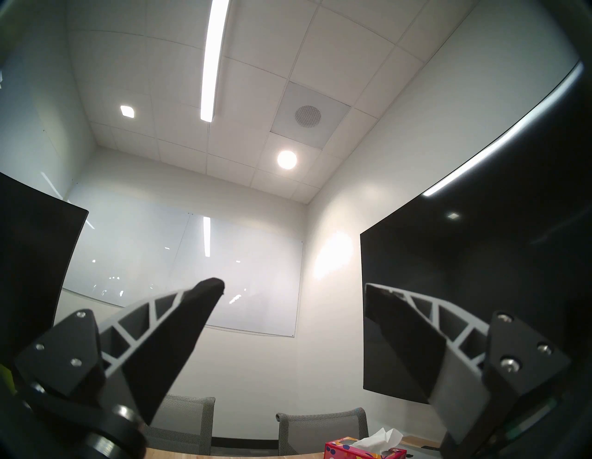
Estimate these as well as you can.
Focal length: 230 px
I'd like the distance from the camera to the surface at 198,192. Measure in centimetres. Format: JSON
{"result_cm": 286.4}

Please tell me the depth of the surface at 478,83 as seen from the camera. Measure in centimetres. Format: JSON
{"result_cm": 98.0}

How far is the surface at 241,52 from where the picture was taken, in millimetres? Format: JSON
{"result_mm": 1579}

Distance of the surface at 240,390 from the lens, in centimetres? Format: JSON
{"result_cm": 209.2}

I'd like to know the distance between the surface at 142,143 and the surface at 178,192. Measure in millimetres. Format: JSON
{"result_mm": 748}

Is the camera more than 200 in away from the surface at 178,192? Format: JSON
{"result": false}

